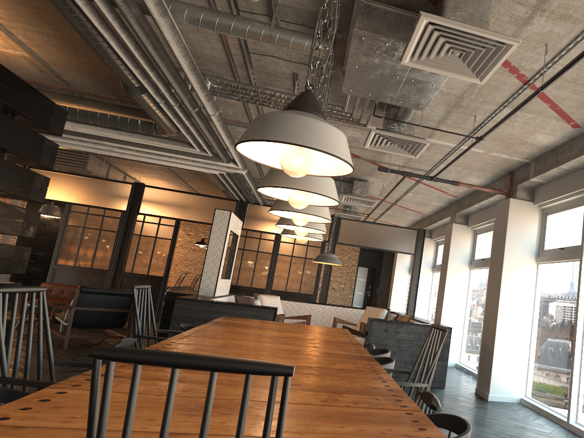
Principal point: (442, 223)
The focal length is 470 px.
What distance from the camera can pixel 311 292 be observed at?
11.2 m

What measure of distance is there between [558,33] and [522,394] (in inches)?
182

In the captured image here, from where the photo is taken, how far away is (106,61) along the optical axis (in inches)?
155

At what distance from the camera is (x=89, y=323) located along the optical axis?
6293 mm

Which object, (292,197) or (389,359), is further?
(389,359)

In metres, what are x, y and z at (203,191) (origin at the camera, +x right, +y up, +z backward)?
(-5.97, 0.80, -11.84)

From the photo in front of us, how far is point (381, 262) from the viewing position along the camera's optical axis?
17304mm

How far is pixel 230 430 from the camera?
3.99 feet

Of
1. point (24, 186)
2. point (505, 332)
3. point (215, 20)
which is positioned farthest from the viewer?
point (505, 332)

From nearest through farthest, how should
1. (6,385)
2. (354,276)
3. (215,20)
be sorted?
1. (6,385)
2. (215,20)
3. (354,276)

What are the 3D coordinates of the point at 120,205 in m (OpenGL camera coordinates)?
(-6.40, 0.36, -9.42)

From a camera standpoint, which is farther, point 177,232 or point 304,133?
point 177,232

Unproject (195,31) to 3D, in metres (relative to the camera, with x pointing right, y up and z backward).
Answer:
(-2.03, 1.58, -3.90)

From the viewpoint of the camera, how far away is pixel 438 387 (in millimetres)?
6514

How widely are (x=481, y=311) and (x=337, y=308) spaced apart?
3078 millimetres

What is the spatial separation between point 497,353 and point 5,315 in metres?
5.14

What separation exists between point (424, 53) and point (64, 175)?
9.51 meters

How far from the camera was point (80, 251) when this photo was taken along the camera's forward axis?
10036mm

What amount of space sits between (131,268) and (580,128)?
9.95 metres

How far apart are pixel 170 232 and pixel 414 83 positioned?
29.6 feet

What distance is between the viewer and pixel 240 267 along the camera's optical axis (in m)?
10.9

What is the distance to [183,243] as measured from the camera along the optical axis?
13.9 meters
